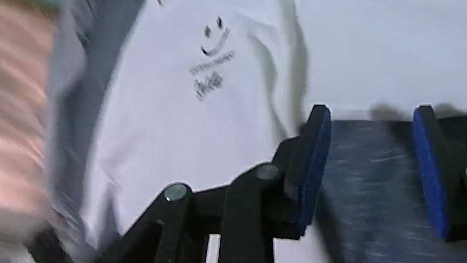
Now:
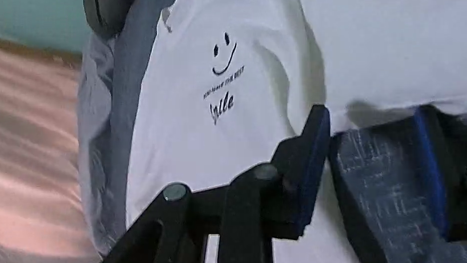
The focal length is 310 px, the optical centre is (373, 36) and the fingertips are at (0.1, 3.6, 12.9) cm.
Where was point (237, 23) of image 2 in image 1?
[232, 11]
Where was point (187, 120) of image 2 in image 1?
[170, 92]
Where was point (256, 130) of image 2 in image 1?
[242, 113]
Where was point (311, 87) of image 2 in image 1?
[295, 80]
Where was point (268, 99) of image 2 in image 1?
[257, 87]
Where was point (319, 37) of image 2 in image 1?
[307, 38]
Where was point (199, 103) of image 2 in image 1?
[185, 77]
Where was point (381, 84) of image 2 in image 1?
[363, 86]
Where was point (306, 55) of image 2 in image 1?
[294, 52]
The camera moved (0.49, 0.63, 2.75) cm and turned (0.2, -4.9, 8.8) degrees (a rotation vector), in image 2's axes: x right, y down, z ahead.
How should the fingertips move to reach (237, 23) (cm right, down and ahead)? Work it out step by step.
In image 1: (232, 11)
Lens distortion: too large to triangulate
Estimated depth ≈ 21.5 cm
Right of the camera ≈ -10.1 cm
Down from the camera ≈ -1.0 cm
From the fingertips = (right, down, depth) − fingertips = (-10.1, -1.0, 21.5) − (0.1, 3.6, 12.9) = (-10.2, -4.6, 8.6) cm
Would the fingertips close on that exact spot? no
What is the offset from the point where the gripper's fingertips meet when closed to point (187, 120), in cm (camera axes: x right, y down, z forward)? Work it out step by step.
In image 1: (170, 92)
Lens distortion: too large to triangulate
Estimated depth ≈ 25.4 cm
Right of the camera ≈ -18.0 cm
Down from the camera ≈ 8.2 cm
From the fingertips = (right, down, depth) − fingertips = (-18.0, 8.2, 25.4) − (0.1, 3.6, 12.9) = (-18.1, 4.6, 12.5) cm
Would the fingertips close on that exact spot? no
